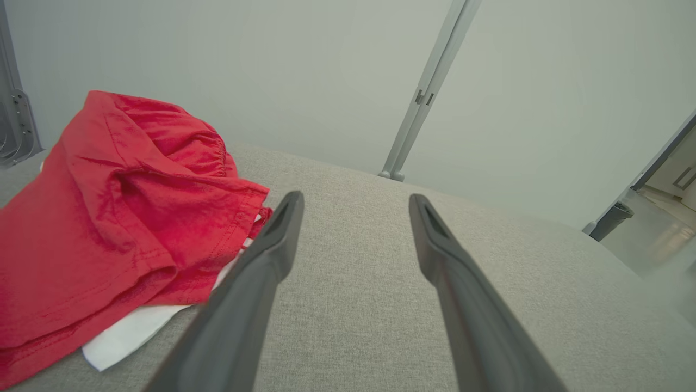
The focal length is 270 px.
pixel <72, 78> vs pixel <147, 220>, which is further away
Answer: pixel <72, 78>
Where along the depth axis is pixel <306, 114>, counting from the camera in cm? Round it.
Answer: 68
For this image, determine the depth of pixel <68, 293>. Answer in cm. Round it.
Answer: 16
distance camera pixel <519, 137>
Answer in cm. Round it.
Answer: 79
Is pixel <526, 109> further away from the camera than pixel <530, 187>? Write 1 for yes and 0 for no.
Answer: 0
how far apart pixel <530, 187> and pixel <306, 114>
Answer in cm. Round it.
Answer: 79
Work out how far pixel <68, 293> is from pixel <526, 109>. Answer in cm. Round it.
Answer: 96
